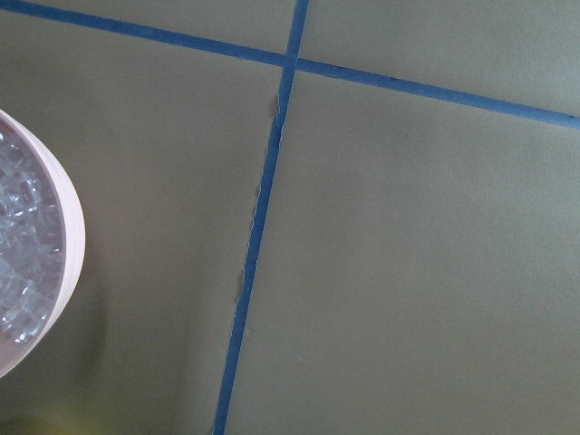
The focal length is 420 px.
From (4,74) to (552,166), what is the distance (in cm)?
46.8

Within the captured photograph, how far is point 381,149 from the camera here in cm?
35.6

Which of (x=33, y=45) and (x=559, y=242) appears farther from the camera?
(x=559, y=242)

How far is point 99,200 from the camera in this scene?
13.69 inches

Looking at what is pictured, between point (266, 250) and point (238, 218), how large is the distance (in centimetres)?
3.6

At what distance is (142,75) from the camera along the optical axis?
34.6 cm

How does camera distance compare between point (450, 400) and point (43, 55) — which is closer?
point (43, 55)

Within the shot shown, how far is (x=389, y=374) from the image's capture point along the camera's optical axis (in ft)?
1.190

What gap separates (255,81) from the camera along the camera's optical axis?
0.350m

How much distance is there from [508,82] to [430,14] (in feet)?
0.292

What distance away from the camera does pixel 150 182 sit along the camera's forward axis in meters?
0.349

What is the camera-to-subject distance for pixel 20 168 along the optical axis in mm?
289

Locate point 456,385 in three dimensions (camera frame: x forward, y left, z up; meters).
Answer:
(0.366, -0.144, -0.148)

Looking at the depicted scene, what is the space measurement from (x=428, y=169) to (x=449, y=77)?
3.14 inches

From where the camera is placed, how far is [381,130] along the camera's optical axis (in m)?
0.356

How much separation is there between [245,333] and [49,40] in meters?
0.292

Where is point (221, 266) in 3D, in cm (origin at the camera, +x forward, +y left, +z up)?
(35.4, 5.9, -4.3)

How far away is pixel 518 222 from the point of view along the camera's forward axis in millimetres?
363

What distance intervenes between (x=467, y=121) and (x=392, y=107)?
6.5cm

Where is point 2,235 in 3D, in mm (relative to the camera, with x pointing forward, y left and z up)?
(290, 200, -13)
